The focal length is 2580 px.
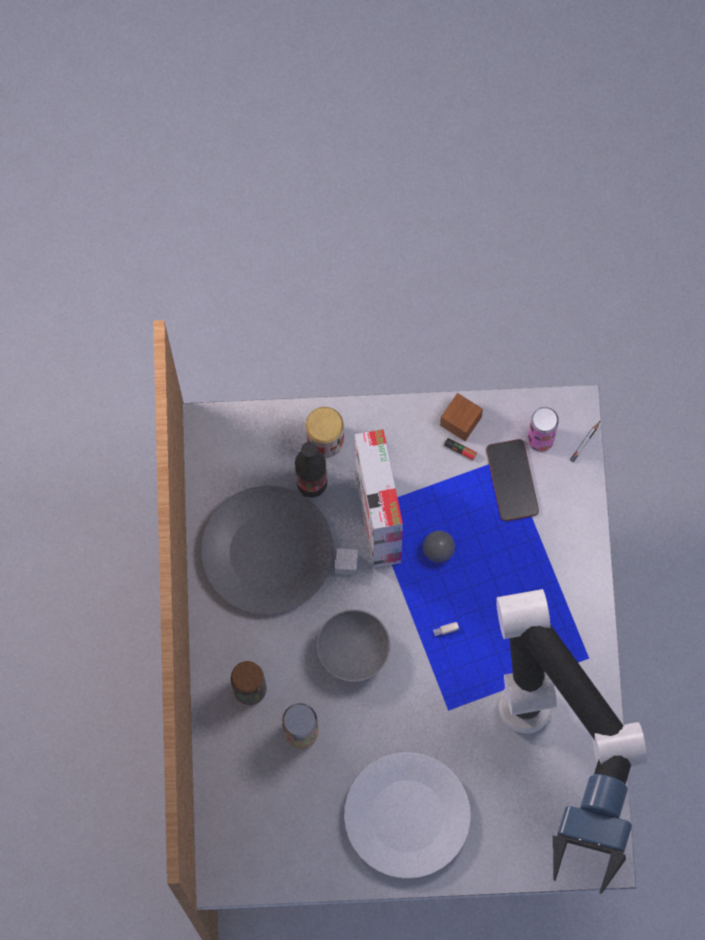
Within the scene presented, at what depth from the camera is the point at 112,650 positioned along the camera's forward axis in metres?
5.718

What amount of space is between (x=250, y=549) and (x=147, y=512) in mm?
819

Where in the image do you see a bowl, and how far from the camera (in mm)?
(353, 645), 4977 mm

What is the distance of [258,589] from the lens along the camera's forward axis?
16.430 ft

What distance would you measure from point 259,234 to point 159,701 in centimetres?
111.8

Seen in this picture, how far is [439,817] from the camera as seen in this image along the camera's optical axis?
488.4 cm

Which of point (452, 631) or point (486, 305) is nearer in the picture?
point (452, 631)

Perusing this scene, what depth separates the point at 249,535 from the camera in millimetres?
5039

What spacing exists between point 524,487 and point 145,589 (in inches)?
42.75

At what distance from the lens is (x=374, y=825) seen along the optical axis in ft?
16.012

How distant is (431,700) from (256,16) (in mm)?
1968

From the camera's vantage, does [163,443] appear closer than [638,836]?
Yes

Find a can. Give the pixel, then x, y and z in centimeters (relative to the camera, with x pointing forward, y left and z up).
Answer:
(300, 725), at (481.5, 9.7, -47.6)

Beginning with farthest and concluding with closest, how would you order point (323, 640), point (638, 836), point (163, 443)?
point (638, 836) → point (323, 640) → point (163, 443)

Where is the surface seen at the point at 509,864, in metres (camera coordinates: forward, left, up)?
(4.863, -0.296, -0.742)

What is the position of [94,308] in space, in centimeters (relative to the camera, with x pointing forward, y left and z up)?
(594.1, 59.4, 37.0)

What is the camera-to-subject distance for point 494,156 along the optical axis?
603.8cm

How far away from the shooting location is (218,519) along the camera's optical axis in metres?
5.035

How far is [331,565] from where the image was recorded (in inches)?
197.87
